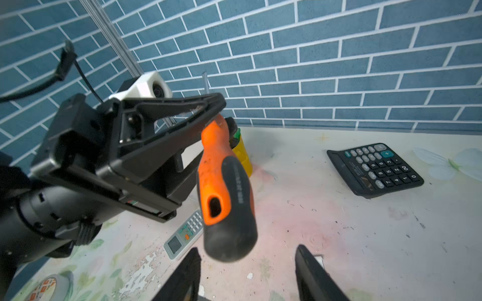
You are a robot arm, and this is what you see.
Query: Versus the calculator at pixel column 374, row 170, is the screwdriver at pixel column 225, row 191 further right or further left in the image?
Result: left
Query: Can you tell me if the screwdriver at pixel column 225, row 191 is too wide for a gripper that opens to 10 millimetres?
Result: yep
Query: Does the screwdriver at pixel column 225, row 191 have to move farther from or closer to the camera to get to the calculator at pixel column 374, row 170?
Result: farther
